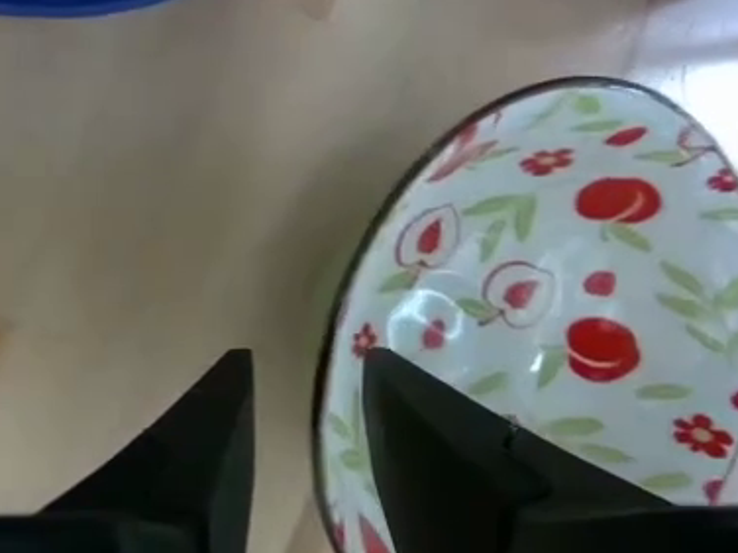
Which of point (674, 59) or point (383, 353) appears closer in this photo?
point (383, 353)

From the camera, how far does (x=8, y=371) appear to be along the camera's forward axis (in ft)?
0.433

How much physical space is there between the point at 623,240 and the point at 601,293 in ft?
0.056

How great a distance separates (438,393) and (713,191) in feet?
0.340

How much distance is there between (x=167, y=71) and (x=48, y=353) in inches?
2.80

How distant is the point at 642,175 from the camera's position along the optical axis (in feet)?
0.518

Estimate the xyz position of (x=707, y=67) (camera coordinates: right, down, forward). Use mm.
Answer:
(111, -70, 232)

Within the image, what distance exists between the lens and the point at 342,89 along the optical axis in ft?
0.540

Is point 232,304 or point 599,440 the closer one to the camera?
point 232,304

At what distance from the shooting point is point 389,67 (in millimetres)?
171

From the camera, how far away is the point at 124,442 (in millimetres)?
148

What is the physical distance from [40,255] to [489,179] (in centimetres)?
10.5

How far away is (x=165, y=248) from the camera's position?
14.7 cm

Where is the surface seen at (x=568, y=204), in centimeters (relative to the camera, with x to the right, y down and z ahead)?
(4.8, -1.8, 16.5)

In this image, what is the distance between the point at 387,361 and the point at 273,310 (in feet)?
0.218

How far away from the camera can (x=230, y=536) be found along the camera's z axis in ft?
0.225

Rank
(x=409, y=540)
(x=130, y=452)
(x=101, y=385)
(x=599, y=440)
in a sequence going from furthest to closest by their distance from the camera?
(x=599, y=440) > (x=101, y=385) > (x=409, y=540) > (x=130, y=452)

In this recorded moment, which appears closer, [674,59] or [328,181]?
[328,181]

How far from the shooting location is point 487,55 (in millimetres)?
186

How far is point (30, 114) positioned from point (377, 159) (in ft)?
0.288

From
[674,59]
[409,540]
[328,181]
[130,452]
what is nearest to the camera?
[130,452]

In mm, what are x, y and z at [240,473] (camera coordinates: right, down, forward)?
(-15, 23, 73)

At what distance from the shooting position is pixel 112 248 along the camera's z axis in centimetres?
14.0
